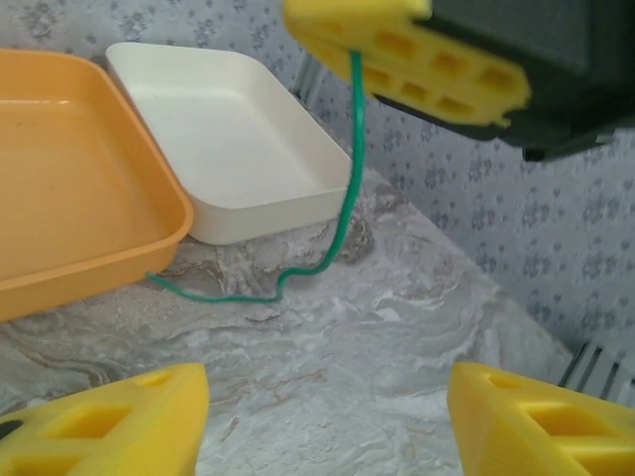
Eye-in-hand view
- approach-axis distance from fingertips to the orange tray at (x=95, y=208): 33.4 cm
- left/right shift for the orange tray: left by 25.9 cm
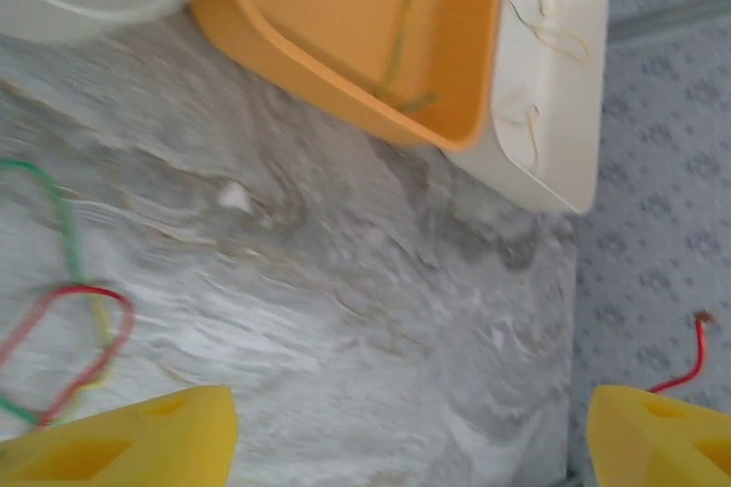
- approach-axis distance from fingertips to the orange plastic tray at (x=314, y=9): 32.4 cm
- left/right shift for the orange plastic tray: left by 7.2 cm
